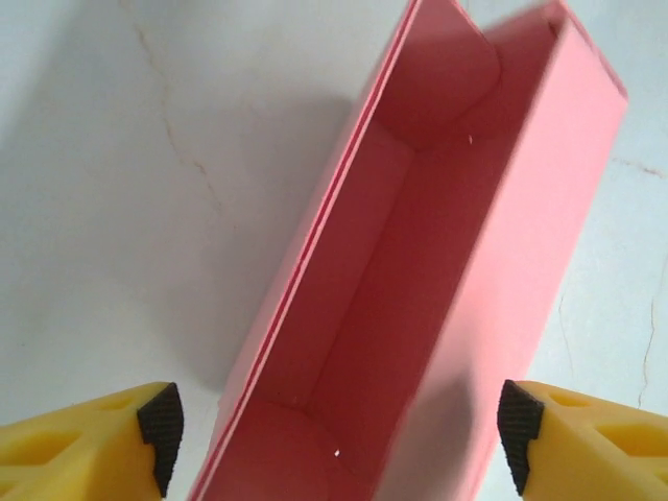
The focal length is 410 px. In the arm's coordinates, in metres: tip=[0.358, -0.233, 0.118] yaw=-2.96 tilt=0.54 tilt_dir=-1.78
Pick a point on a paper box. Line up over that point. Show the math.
Paper box: pixel (339, 360)
Where the gripper would land: (292, 334)
Offset right in the picture ≈ 0.020 m
Offset up in the picture ≈ -0.010 m
Picture right, in the arm's axes = (cos(yaw), sin(yaw)) = (cos(-2.96), sin(-2.96)) = (-0.984, -0.181)
Picture up, in the arm's axes = (-sin(yaw), cos(yaw)) = (0.181, -0.984)
Move = offset right × picture right + offset up × picture up = 0.020 × (-0.984, -0.181) + (-0.010) × (0.181, -0.984) = (-0.021, 0.006) m
Target = tip + move = (0.358, -0.233) + (-0.021, 0.006) = (0.337, -0.227) m
Length of the move = √((-0.021)² + 0.006²) = 0.022 m
Lined up to begin with (within 0.02 m)? 0.022 ≥ 0.02, so no
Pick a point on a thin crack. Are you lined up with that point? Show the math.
Thin crack: pixel (652, 312)
Where the gripper would land: (292, 334)
Offset right in the picture ≈ 0.216 m
Offset up in the picture ≈ 0.003 m
Picture right, in the arm's axes = (cos(yaw), sin(yaw)) = (cos(-2.96), sin(-2.96)) = (-0.984, -0.181)
Picture up, in the arm's axes = (-sin(yaw), cos(yaw)) = (0.181, -0.984)
Move = offset right × picture right + offset up × picture up = 0.216 × (-0.984, -0.181) + 0.003 × (0.181, -0.984) = (-0.212, -0.042) m
Target = tip + move = (0.358, -0.233) + (-0.212, -0.042) = (0.146, -0.275) m
Length of the move = √((-0.212)² + (-0.042)²) = 0.216 m
Lined up (within 0.02 m)? 0.216 ≥ 0.02, so no
